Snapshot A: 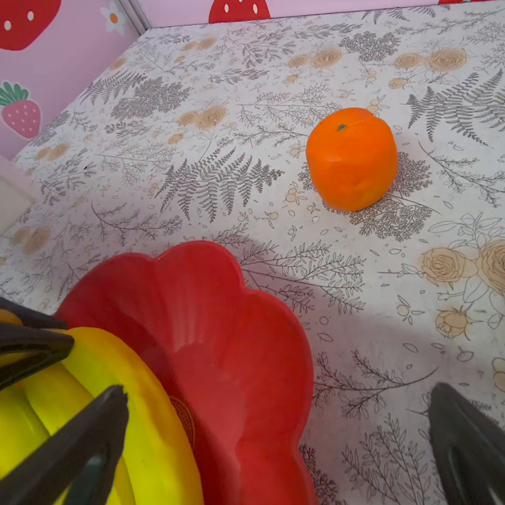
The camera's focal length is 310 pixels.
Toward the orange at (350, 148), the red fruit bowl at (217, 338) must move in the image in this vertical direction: up.
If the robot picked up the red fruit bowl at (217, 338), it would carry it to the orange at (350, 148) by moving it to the right in the frame.
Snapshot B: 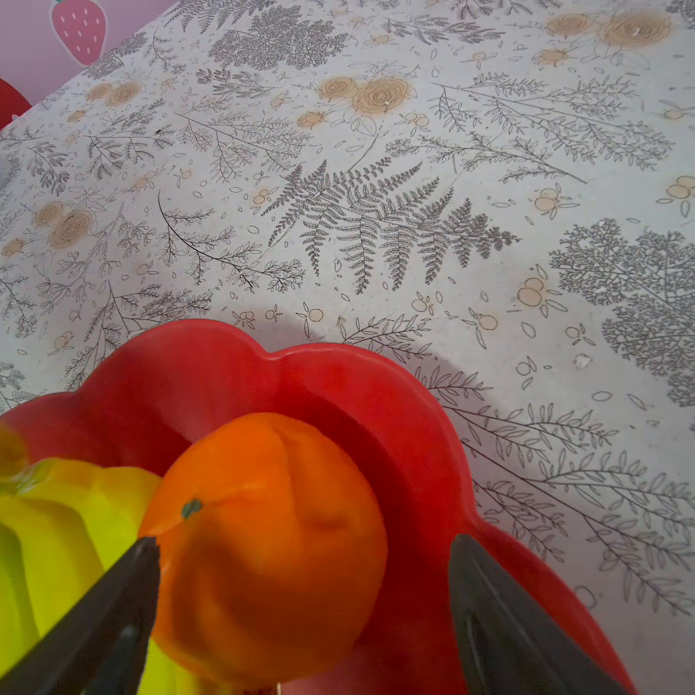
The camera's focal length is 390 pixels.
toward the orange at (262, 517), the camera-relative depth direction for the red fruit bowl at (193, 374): closer
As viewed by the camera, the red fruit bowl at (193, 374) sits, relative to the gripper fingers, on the left.
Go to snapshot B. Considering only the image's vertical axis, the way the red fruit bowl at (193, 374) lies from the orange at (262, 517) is up.
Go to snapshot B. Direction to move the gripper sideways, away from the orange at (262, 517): right.
